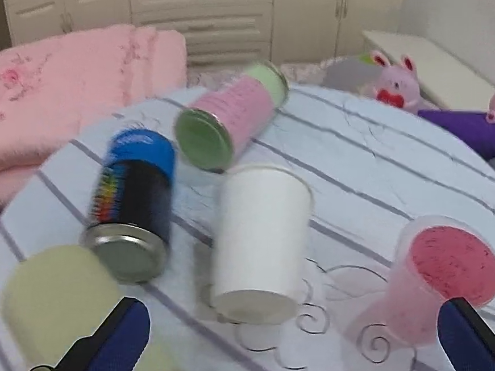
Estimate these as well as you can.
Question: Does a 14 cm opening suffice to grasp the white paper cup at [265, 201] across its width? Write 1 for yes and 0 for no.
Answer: 1

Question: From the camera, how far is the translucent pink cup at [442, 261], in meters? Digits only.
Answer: 0.205

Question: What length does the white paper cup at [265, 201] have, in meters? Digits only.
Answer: 0.102

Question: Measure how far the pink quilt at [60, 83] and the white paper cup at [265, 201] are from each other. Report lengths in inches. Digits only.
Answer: 37.2

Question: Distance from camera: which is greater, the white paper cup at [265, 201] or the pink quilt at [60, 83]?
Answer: pink quilt

